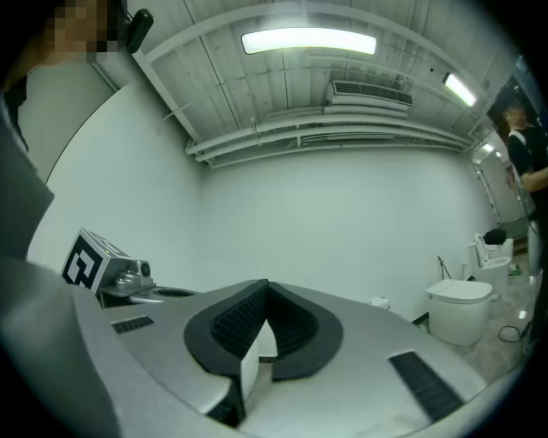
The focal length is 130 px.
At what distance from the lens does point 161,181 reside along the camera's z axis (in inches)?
40.35

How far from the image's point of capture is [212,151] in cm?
145.3

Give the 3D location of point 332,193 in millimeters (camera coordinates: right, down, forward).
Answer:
(652, -285, 1376)

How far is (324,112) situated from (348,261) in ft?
5.297

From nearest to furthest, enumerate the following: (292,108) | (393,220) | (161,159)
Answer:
(161,159) < (393,220) < (292,108)

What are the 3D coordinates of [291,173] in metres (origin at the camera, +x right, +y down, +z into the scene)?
(0.216, -0.553, 1.535)

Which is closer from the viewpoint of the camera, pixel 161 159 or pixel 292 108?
pixel 161 159

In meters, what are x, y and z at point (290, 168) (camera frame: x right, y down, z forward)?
(0.200, -0.632, 1.564)

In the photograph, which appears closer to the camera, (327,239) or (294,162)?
(327,239)

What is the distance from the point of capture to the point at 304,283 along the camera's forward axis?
1.142 metres

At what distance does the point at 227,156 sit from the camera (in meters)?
1.737

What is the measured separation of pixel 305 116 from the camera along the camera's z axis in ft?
4.082

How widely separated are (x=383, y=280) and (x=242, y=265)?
1.436 meters

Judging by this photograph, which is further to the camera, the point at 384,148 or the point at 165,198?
the point at 384,148

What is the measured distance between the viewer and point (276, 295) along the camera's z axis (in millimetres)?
89

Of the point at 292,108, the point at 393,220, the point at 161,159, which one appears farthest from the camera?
the point at 292,108

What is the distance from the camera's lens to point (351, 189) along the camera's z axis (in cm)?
135.3

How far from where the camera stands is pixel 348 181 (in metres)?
1.394

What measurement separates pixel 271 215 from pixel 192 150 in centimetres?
124.8

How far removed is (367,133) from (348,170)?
671mm

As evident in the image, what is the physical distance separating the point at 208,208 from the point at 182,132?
106.3 centimetres

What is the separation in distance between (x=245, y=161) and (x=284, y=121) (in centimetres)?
76.1

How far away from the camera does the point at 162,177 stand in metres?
1.033
